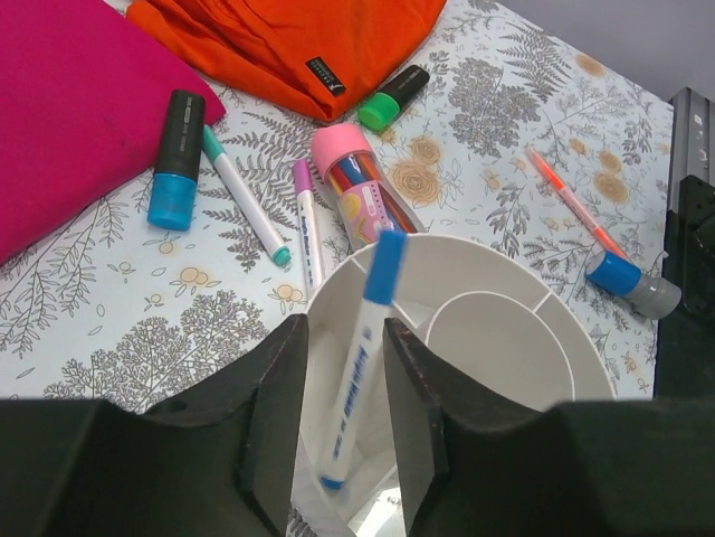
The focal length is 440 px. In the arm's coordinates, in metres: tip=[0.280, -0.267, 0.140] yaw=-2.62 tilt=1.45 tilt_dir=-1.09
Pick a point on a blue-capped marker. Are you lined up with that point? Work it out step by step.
Blue-capped marker: pixel (363, 363)
Spot straight below the gripper: (315, 373)
Error right in the image ≈ 0.016 m
Error up in the image ≈ -0.001 m
Image right, in the arm's axes = (cos(yaw), sin(yaw)) = (cos(-2.62), sin(-2.62)) = (-0.867, -0.498)
Image up, in the arm's axes = (-sin(yaw), cos(yaw)) = (0.498, -0.867)
Move = error right * image right + error up * image up = 0.016 * (-0.867, -0.498) + (-0.001) * (0.498, -0.867) = (-0.014, -0.007) m
New position = tip + move = (0.280, -0.267) + (-0.014, -0.007) = (0.266, -0.274) m
Distance to move = sqrt((-0.014)^2 + (-0.007)^2) = 0.016 m
Lined up (within 0.02 m)? 0.016 < 0.02, so yes
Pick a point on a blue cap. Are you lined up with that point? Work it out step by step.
Blue cap: pixel (383, 274)
Spot straight below the gripper: (315, 373)
Error right in the image ≈ 0.017 m
Error up in the image ≈ 0.025 m
Image right, in the arm's axes = (cos(yaw), sin(yaw)) = (cos(-2.62), sin(-2.62)) = (-0.867, -0.498)
Image up, in the arm's axes = (-sin(yaw), cos(yaw)) = (0.498, -0.867)
Move = error right * image right + error up * image up = 0.017 * (-0.867, -0.498) + 0.025 * (0.498, -0.867) = (-0.002, -0.030) m
New position = tip + move = (0.280, -0.267) + (-0.002, -0.030) = (0.278, -0.297) m
Distance to move = sqrt((-0.002)^2 + (-0.030)^2) = 0.030 m
Lined up (within 0.02 m)? 0.030 >= 0.02, so no
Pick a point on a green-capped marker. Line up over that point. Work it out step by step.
Green-capped marker: pixel (391, 100)
Spot straight below the gripper: (315, 373)
Error right in the image ≈ 0.065 m
Error up in the image ≈ 0.266 m
Image right, in the arm's axes = (cos(yaw), sin(yaw)) = (cos(-2.62), sin(-2.62)) = (-0.867, -0.498)
Image up, in the arm's axes = (-sin(yaw), cos(yaw)) = (0.498, -0.867)
Move = error right * image right + error up * image up = 0.065 * (-0.867, -0.498) + 0.266 * (0.498, -0.867) = (0.076, -0.263) m
New position = tip + move = (0.280, -0.267) + (0.076, -0.263) = (0.356, -0.530) m
Distance to move = sqrt(0.076^2 + (-0.263)^2) = 0.274 m
Already lined up (within 0.02 m)? 0.274 >= 0.02, so no
